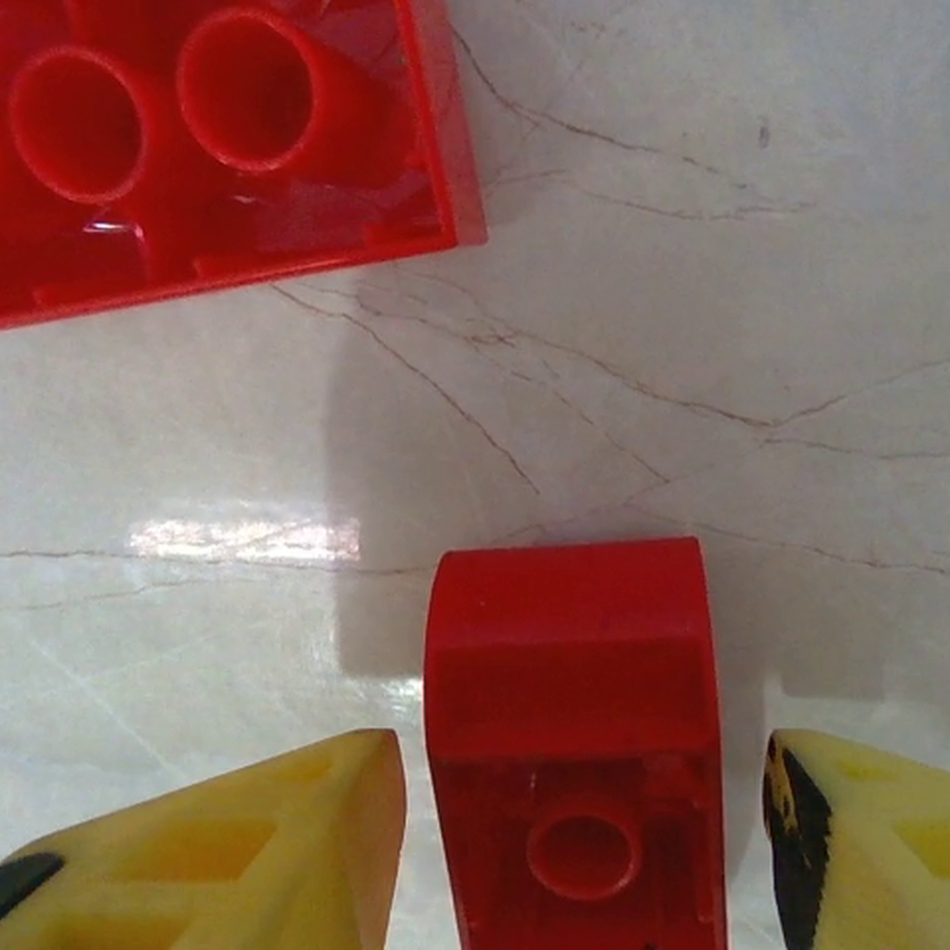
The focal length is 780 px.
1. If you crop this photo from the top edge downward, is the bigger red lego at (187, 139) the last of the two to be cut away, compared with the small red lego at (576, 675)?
No
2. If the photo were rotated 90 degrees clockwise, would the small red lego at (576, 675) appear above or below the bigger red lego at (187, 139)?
Below
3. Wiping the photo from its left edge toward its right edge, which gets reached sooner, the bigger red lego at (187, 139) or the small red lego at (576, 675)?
The bigger red lego
